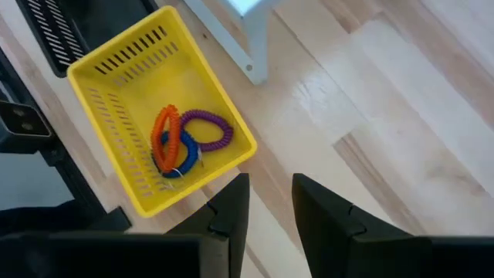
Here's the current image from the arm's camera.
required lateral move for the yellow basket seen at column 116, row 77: left
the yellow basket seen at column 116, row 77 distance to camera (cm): 25.9
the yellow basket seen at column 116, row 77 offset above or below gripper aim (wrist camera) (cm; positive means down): -2.6
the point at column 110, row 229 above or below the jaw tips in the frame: below
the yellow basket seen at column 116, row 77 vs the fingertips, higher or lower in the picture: higher
